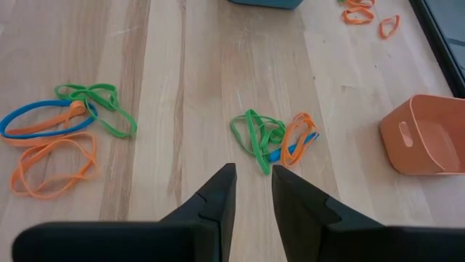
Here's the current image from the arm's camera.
In this image, the orange basket at (423, 112) sits on the gripper's right.
The axial distance from the jaws to the orange basket at (423, 112) is 236 millimetres.
